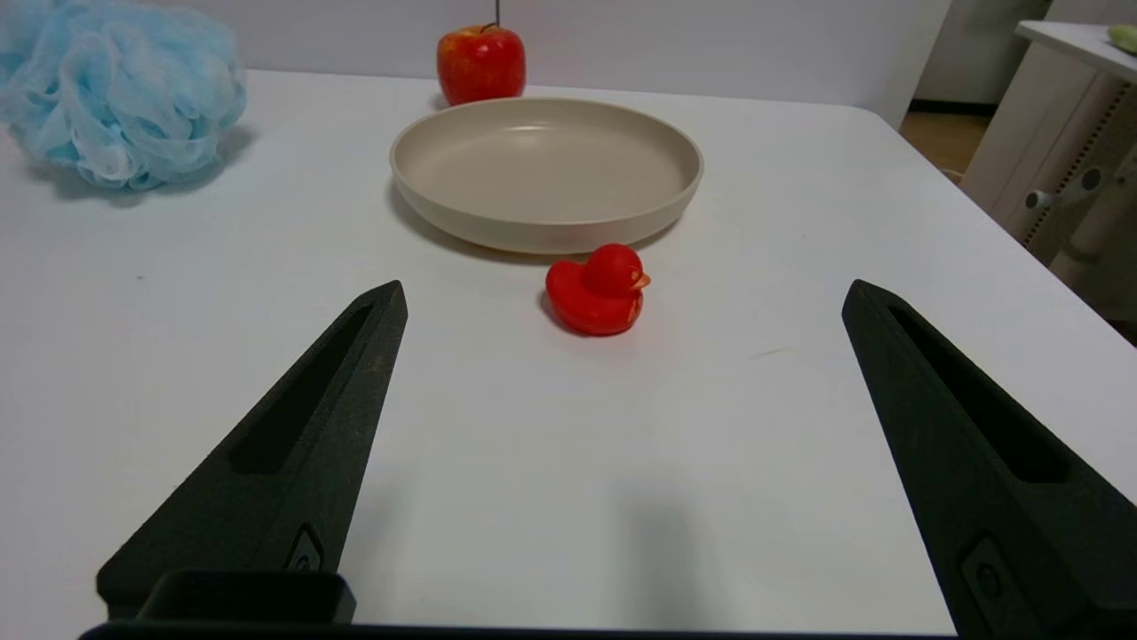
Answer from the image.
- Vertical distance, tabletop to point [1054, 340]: 0.0 inches.
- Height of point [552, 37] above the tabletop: 1.7 inches.
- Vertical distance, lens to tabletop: 7.5 inches.
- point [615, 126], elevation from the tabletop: 0.8 inches.
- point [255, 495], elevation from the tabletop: 4.9 inches.
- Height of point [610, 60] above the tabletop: 1.0 inches.
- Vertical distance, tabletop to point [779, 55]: 1.7 inches.
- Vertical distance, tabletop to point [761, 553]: 0.0 inches.
